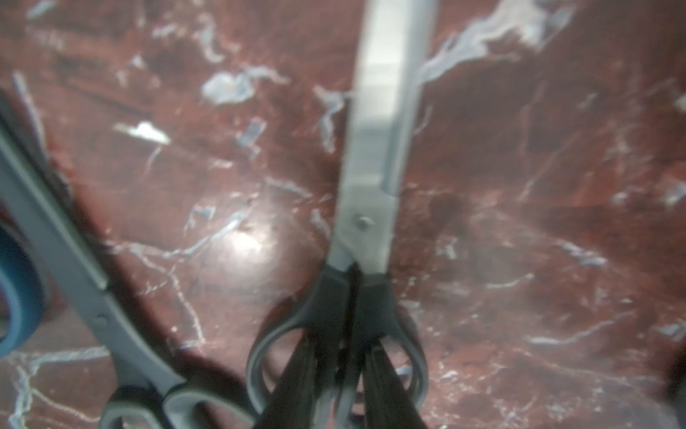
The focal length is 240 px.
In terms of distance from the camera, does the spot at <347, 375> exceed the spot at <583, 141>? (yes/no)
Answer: Yes
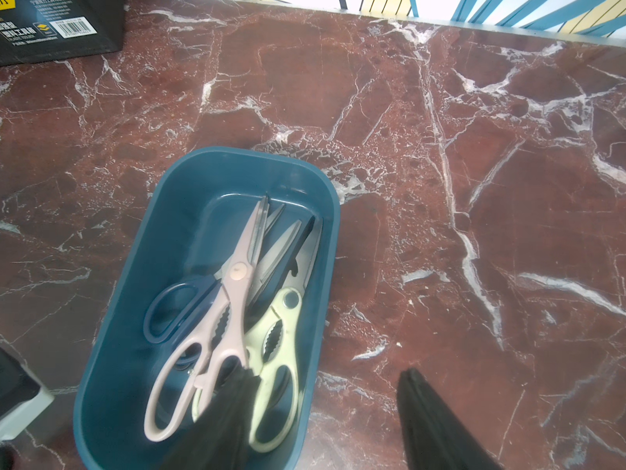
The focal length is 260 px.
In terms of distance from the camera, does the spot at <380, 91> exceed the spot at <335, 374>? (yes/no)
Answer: Yes
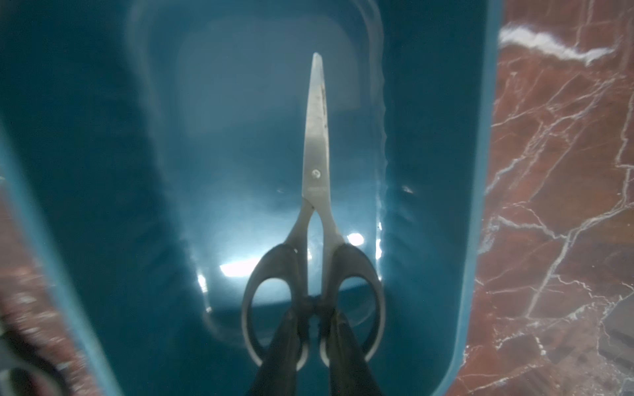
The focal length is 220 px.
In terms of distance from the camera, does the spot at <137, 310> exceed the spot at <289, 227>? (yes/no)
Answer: No
